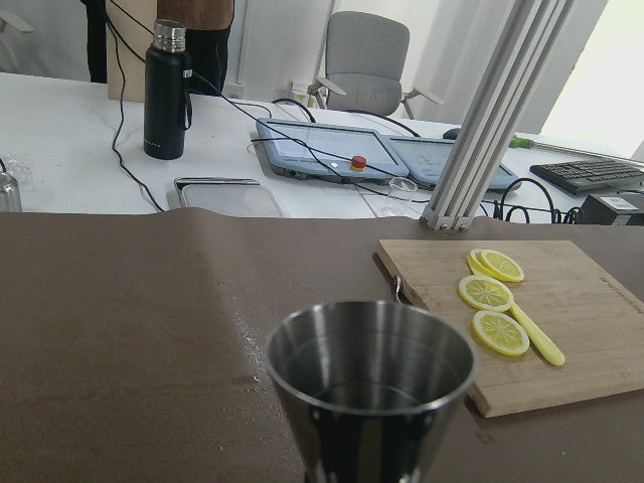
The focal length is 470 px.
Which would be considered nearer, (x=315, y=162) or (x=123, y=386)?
(x=123, y=386)

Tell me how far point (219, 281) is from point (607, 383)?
39.2cm

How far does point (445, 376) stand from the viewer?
182mm

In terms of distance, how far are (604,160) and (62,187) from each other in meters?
1.48

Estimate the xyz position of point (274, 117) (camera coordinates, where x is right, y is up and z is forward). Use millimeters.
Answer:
(-114, 299, 1103)

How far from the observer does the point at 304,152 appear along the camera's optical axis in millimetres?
938

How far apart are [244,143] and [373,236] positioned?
0.49 meters

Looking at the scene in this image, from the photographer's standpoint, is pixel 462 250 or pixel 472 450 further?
pixel 462 250

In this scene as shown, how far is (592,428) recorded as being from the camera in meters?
0.42

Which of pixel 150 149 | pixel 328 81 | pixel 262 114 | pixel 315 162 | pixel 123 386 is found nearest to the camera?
pixel 123 386

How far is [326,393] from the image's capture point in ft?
0.64

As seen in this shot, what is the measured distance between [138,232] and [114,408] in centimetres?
21.1

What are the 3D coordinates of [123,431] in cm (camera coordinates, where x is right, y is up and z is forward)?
(-13.7, -12.8, 32.0)

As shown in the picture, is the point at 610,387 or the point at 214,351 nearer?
the point at 214,351

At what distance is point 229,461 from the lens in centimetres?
32.1

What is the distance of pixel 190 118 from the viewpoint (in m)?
0.82

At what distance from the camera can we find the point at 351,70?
2.09 m

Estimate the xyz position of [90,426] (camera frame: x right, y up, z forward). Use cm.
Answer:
(-15.8, -12.4, 31.7)

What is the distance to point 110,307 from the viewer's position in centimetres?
40.5

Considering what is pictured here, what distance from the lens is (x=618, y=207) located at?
1.01 meters

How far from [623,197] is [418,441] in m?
1.14

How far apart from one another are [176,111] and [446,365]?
0.74 metres

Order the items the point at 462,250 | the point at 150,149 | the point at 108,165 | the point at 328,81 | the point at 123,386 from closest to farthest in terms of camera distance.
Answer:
the point at 123,386
the point at 462,250
the point at 108,165
the point at 150,149
the point at 328,81
